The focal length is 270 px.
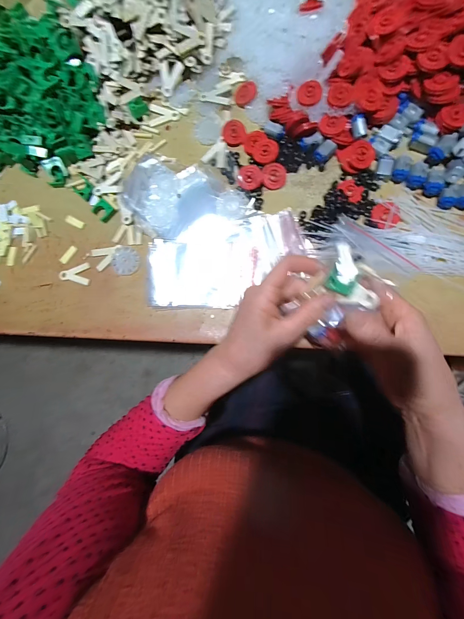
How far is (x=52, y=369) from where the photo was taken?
117.9 centimetres

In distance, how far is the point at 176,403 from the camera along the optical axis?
29.4 cm

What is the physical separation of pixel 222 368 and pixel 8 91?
44.9cm

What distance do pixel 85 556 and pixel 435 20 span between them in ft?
2.034

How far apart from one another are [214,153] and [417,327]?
12.84 inches

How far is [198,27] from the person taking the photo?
14.01 inches

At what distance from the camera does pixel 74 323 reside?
1.209ft

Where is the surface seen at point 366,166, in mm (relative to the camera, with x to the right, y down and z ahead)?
(167, -178, 334)

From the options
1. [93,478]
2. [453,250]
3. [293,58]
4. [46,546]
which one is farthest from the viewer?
[293,58]

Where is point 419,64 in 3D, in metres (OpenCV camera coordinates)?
(0.214, -0.279, 0.308)

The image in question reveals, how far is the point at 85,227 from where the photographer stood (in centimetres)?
38.3

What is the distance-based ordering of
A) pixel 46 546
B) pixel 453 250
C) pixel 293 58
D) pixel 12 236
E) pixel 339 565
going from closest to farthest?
pixel 46 546, pixel 339 565, pixel 453 250, pixel 293 58, pixel 12 236

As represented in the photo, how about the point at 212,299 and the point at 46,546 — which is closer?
the point at 46,546

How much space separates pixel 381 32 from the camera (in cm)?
32.3

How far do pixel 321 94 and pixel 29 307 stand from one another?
0.479m

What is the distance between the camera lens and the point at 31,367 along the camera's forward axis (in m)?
1.158

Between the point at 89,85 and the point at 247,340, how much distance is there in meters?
0.417

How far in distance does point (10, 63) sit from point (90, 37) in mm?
109

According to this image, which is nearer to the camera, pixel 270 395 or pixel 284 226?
pixel 284 226

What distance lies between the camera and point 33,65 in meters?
0.355

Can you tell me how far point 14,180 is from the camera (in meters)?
0.405

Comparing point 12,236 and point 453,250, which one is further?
point 12,236

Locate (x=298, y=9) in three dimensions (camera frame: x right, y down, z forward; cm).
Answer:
(8.8, -39.5, 35.6)
